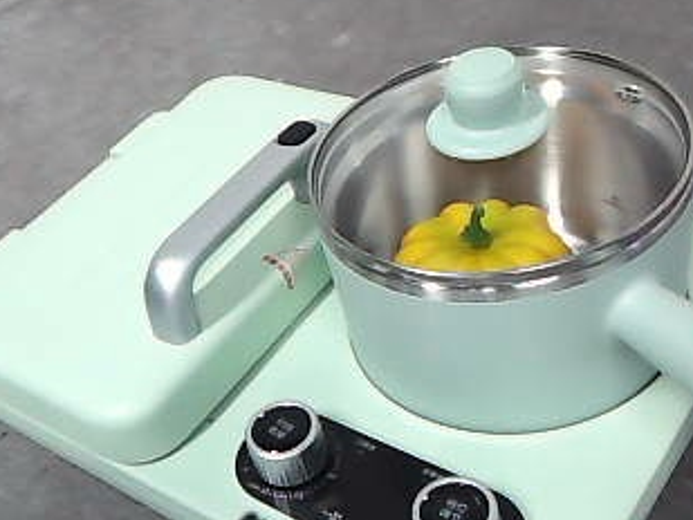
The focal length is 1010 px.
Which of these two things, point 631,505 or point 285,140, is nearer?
point 631,505

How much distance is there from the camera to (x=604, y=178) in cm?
44.1

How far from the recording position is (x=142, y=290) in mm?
456

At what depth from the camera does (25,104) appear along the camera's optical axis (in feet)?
2.766

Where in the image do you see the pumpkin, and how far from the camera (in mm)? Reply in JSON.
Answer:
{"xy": [481, 236], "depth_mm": 441}

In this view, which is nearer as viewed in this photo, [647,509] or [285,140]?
[647,509]

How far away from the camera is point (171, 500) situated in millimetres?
440

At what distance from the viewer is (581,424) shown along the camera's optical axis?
0.426 metres

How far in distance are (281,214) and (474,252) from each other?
107 mm

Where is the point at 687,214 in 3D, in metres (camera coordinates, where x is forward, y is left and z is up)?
(0.396, -0.129, 0.017)

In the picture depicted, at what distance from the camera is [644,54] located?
716mm

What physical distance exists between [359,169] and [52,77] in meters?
0.499

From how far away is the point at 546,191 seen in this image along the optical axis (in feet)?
1.496

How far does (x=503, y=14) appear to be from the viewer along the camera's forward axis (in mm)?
794

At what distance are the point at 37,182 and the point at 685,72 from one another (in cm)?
46.2

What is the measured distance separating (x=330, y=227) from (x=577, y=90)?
5.13 inches

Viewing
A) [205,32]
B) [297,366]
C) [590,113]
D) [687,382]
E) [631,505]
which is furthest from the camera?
[205,32]

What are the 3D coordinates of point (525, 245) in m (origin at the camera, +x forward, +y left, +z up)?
(0.436, -0.076, 0.006)
